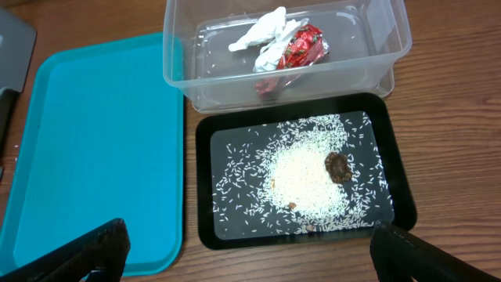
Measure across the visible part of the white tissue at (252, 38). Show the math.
Actual size: about 10.0 cm
Edge pixels: (234, 51), (285, 15)
Apparent size = sqrt((285 - 234)^2 + (51 - 15)^2) = 62 px
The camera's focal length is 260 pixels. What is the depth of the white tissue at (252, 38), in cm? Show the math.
Distance = focal length * actual size / apparent size = 260 * 10.0 / 62 = 41.9 cm
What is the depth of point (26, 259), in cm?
39.6
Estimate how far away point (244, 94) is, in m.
0.377
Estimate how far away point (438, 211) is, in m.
0.328
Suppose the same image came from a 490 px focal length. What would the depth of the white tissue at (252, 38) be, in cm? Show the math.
Distance = focal length * actual size / apparent size = 490 * 10.0 / 62 = 79.0 cm
